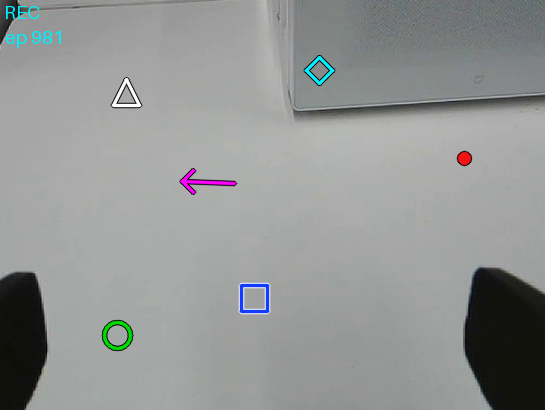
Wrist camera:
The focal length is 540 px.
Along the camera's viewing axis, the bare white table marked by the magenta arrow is 46.7 centimeters out.
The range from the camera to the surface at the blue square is 39.5 centimeters.
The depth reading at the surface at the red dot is 46.5 centimeters.
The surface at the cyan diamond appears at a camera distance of 45.4 centimeters.
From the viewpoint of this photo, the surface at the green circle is 38.3 centimeters away.
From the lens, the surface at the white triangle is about 54.5 centimeters away.
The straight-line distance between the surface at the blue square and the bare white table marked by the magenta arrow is 13.1 centimeters.
